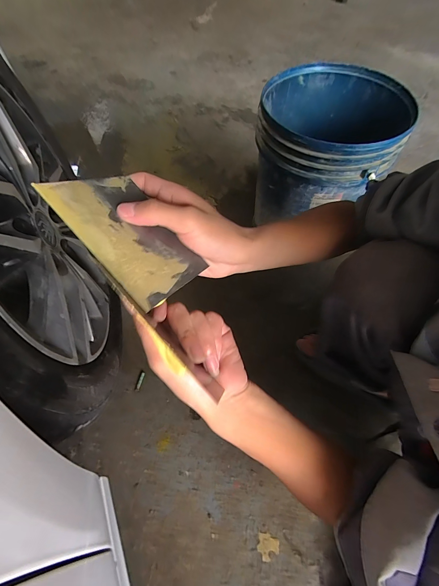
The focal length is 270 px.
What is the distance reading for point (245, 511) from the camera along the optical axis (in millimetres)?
536

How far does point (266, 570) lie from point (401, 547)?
445 millimetres

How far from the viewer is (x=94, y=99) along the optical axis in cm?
131.3

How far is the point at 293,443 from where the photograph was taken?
266 millimetres

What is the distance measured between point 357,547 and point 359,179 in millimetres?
574

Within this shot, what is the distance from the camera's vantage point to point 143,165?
101.7 centimetres

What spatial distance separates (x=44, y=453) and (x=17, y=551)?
6.7cm

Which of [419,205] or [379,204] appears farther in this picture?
[379,204]

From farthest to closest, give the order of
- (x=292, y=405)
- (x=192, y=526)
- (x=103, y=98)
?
1. (x=103, y=98)
2. (x=292, y=405)
3. (x=192, y=526)

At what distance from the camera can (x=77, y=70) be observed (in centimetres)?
135.4

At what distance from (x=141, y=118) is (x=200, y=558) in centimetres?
151.8

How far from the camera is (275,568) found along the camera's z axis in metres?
0.502

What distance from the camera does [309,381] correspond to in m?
0.648

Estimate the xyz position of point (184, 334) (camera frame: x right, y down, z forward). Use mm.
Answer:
(-29, 34, 223)

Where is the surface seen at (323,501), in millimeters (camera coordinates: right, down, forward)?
(106, 211, 275)

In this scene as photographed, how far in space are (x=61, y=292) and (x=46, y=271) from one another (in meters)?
0.035

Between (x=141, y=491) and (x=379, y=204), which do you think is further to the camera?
(x=141, y=491)

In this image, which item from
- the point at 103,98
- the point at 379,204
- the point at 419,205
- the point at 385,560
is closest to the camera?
the point at 385,560

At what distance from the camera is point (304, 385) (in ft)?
2.126

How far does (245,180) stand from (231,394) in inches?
37.37

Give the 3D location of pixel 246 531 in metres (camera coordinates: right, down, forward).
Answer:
(0.053, 0.461, 0.524)

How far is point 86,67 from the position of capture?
136.8cm

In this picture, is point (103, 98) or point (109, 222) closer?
point (109, 222)
